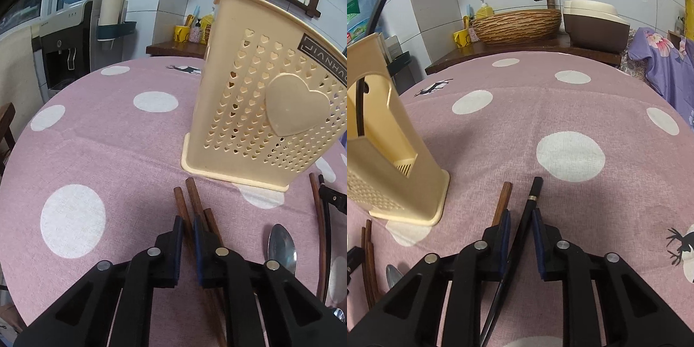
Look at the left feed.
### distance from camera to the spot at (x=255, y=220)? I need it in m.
0.137 m

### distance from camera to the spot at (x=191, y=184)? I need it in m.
0.150 m

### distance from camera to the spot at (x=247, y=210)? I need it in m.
0.143 m

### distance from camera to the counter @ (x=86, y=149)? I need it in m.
0.166 m

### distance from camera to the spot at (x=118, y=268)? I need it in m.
0.067 m

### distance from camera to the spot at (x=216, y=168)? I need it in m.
0.153 m

